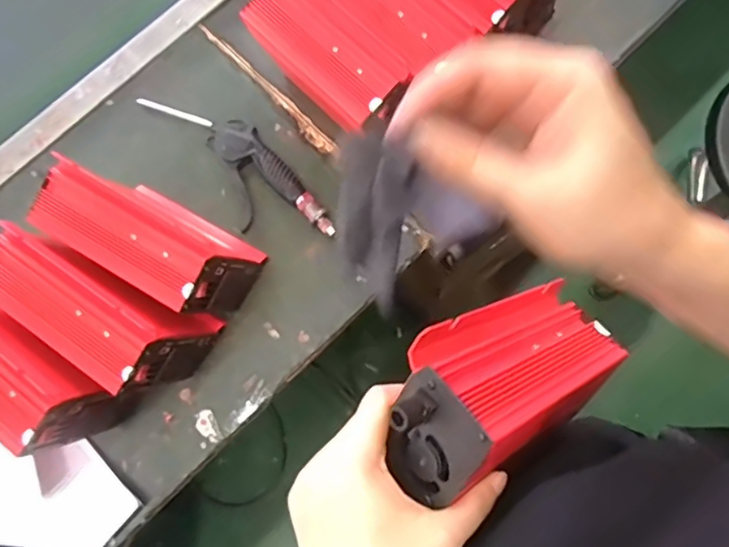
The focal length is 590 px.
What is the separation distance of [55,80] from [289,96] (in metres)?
0.595

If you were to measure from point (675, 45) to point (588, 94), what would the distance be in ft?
5.249

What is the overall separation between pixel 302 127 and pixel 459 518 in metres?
0.484

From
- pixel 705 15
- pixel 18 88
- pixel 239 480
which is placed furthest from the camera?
pixel 705 15

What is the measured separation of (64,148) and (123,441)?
32.8cm

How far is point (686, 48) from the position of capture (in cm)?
155.0

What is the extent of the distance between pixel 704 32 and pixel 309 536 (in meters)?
1.687

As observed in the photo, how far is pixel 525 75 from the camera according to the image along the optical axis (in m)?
0.222

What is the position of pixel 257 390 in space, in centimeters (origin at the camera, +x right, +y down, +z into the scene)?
(-11.2, 12.3, 61.8)

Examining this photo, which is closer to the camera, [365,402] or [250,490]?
[365,402]

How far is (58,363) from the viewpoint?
1.663ft

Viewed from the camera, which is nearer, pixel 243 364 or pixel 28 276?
pixel 28 276

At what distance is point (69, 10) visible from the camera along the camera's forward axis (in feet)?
3.425

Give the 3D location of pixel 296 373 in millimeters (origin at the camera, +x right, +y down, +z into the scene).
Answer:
(-72, 106, 624)

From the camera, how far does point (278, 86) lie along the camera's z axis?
0.690 m

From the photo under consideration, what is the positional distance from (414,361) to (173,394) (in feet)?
1.236

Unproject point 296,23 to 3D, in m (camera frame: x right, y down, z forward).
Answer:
(-0.063, -0.233, 0.548)

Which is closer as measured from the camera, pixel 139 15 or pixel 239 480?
pixel 139 15

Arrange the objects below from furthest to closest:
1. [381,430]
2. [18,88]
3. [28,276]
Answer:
[18,88], [28,276], [381,430]

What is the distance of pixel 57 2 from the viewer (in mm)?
1029

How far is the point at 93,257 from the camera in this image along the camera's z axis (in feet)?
1.674

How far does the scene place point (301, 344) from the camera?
2.057 ft

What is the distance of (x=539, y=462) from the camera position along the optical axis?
416 millimetres
